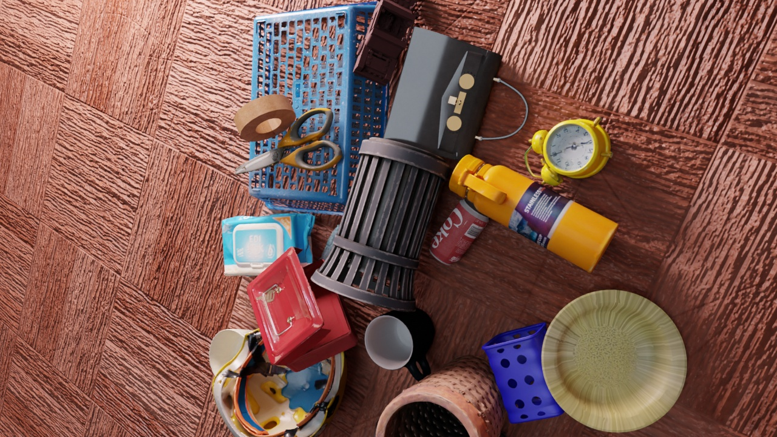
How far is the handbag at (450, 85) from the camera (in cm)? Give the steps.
Edges: (461, 40), (425, 151)
Actual span across the view: about 17.8 cm
Span in the image = sqrt((461 - 425)^2 + (151 - 40)^2) = 117 px
Focal length: about 560 px
Distance from the camera = focal length * actual span / span in the image = 560 * 17.8 / 117 = 85.2 cm
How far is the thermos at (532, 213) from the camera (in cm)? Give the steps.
Edges: (454, 166), (605, 249)
Actual span across the view: about 24.0 cm
Span in the image = sqrt((605 - 454)^2 + (249 - 166)^2) = 172 px
Distance from the camera = focal length * actual span / span in the image = 560 * 24.0 / 172 = 78.1 cm
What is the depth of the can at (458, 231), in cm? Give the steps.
Edges: (475, 209), (437, 260)
Actual span across the view: about 9.8 cm
Span in the image = sqrt((475 - 437)^2 + (260 - 209)^2) = 64 px
Distance from the camera = focal length * actual span / span in the image = 560 * 9.8 / 64 = 85.8 cm
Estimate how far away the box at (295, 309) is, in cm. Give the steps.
Edges: (280, 255), (322, 360)
Actual span across the view: about 18.5 cm
Span in the image = sqrt((322 - 280)^2 + (360 - 255)^2) = 113 px
Distance from the camera = focal length * actual span / span in the image = 560 * 18.5 / 113 = 91.7 cm
